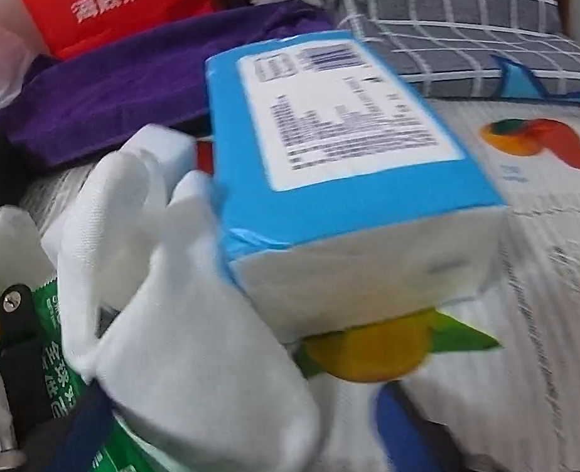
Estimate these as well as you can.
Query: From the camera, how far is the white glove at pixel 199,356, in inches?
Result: ~3.8 in
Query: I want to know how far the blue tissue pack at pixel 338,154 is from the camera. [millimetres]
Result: ~123 mm
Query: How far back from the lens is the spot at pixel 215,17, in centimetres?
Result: ~37.1 cm
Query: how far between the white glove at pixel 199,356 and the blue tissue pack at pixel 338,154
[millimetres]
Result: ~75 mm
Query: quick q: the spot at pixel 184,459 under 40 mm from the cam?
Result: No
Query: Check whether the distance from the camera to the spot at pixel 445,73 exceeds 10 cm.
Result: Yes
